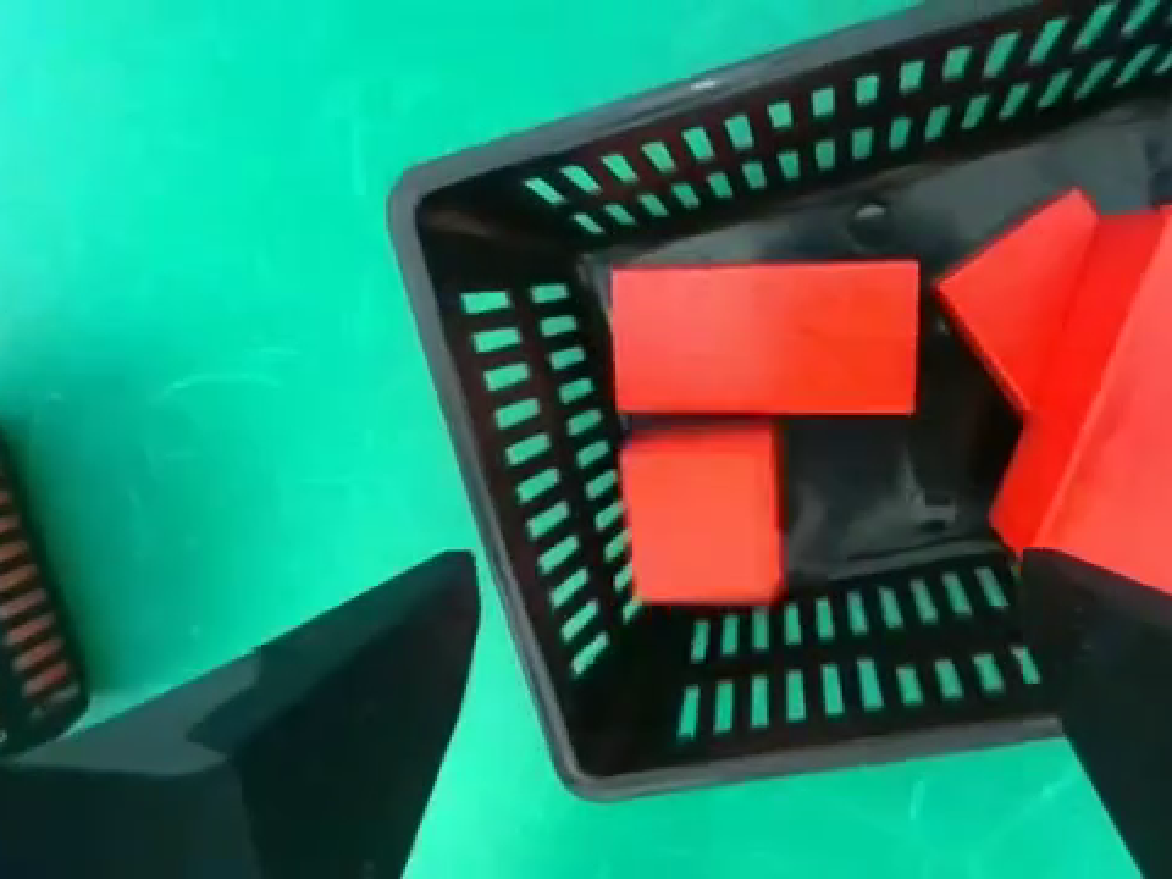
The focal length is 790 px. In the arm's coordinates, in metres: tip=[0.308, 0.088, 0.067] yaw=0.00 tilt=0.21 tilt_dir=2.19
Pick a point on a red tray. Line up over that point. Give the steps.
Red tray: pixel (863, 509)
Spot straight below the gripper: (760, 507)
Gap right in the image ~ 0.023 m
Gap up in the image ~ -0.008 m
Image right, in the arm's axes = (cos(yaw), sin(yaw)) = (cos(0.00), sin(0.00)) = (1.000, 0.000)
Image up, in the arm's axes = (-sin(yaw), cos(yaw)) = (0.000, 1.000)
Move = gap right * image right + gap up * image up = 0.023 * (1.000, 0.000) + (-0.008) * (0.000, 1.000) = (0.023, -0.008) m
Goal = tip + move = (0.308, 0.088) + (0.023, -0.008) = (0.331, 0.080) m
Distance to move = sqrt(0.023**2 + (-0.008)**2) = 0.024 m
Lined up to begin with (within 0.02 m)? 0.024 >= 0.02, so no
